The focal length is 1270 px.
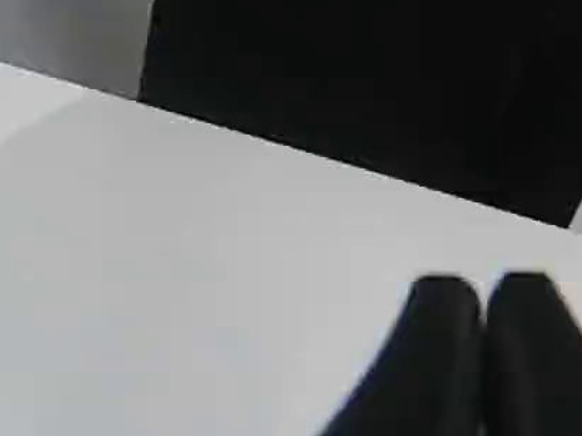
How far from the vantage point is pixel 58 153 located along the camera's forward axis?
67.5 centimetres

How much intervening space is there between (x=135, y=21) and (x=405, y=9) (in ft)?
1.573

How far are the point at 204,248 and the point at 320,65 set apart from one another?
24.2cm

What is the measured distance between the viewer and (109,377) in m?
0.524

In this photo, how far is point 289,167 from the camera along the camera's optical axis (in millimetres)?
722

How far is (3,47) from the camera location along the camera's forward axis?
1251 mm

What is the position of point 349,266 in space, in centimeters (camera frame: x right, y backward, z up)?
(2.9, -63.7, -2.4)

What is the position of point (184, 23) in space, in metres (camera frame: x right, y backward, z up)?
(-0.070, -0.851, 0.128)

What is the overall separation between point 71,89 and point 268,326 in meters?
0.235

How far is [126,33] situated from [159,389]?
2.500 ft

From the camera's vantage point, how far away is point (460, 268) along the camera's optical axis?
0.661 m

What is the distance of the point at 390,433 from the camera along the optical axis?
88 mm

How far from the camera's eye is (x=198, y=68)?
857 mm

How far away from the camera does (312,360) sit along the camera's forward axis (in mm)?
563

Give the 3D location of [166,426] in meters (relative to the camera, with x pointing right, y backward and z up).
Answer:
(-0.045, -0.505, -0.077)

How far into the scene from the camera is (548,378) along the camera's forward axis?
94 mm

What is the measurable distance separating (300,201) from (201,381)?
0.573 feet

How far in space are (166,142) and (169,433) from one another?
0.244 metres
